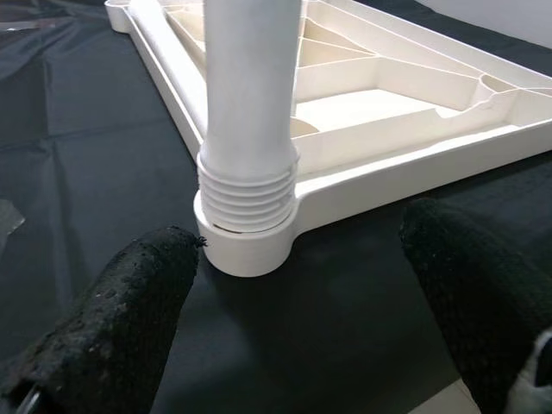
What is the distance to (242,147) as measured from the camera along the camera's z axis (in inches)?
5.44

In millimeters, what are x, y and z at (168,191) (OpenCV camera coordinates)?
(-73, -11, 234)

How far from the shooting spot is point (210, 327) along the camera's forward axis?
16.1cm

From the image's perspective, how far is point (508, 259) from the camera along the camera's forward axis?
6.7 centimetres

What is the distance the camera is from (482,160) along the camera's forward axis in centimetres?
23.6

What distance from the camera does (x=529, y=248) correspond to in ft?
0.699

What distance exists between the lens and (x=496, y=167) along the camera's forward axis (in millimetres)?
259

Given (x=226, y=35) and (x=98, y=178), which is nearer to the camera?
(x=226, y=35)

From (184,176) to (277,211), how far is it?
11.2 centimetres

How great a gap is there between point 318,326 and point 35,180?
206mm

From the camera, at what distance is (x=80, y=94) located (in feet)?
1.071

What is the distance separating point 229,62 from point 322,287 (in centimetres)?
11.7

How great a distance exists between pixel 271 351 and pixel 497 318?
113 millimetres

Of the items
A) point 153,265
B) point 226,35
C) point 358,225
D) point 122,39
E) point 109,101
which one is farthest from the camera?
point 122,39

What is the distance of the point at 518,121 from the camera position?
0.998 feet

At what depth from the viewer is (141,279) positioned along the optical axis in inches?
2.72

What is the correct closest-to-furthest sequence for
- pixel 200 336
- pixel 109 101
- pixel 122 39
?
pixel 200 336 → pixel 109 101 → pixel 122 39

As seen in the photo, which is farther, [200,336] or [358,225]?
[358,225]

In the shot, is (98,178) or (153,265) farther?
(98,178)

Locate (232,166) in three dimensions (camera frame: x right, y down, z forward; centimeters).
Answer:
(-1.9, -1.7, 14.3)

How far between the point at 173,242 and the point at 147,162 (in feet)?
0.613

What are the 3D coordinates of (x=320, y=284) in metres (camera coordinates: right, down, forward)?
(0.021, 0.040, 0.184)

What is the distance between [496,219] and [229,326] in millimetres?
180
